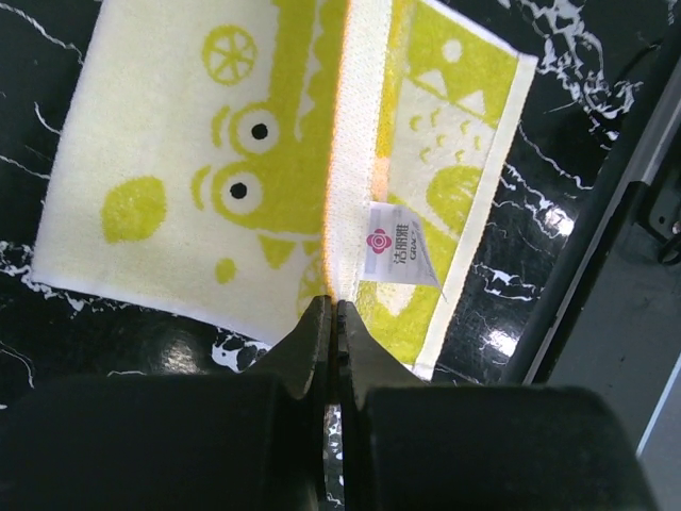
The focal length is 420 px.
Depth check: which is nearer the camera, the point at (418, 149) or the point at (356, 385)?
the point at (356, 385)
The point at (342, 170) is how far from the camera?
0.143 m
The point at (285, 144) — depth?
0.244 m
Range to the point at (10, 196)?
0.215 m
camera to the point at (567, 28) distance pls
0.306 m
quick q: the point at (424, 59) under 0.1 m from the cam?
nope
